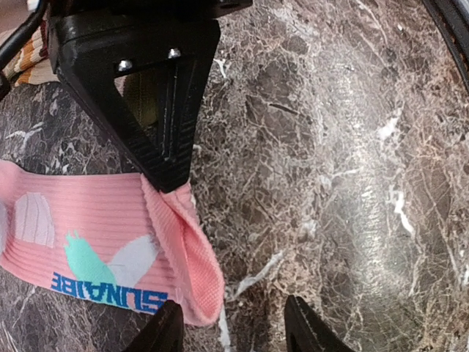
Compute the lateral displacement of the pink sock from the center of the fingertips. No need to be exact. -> 3 inches to the left
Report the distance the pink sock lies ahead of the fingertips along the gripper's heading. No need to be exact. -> 2 inches
